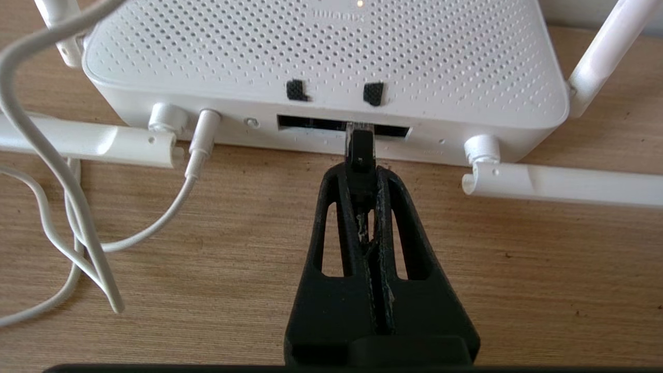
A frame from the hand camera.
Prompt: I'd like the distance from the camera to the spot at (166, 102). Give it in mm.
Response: approximately 139 mm

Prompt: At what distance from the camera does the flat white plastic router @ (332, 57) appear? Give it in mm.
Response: approximately 144 mm

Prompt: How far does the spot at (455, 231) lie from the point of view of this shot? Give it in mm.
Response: approximately 157 mm

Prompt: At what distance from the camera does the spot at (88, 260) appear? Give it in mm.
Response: approximately 139 mm

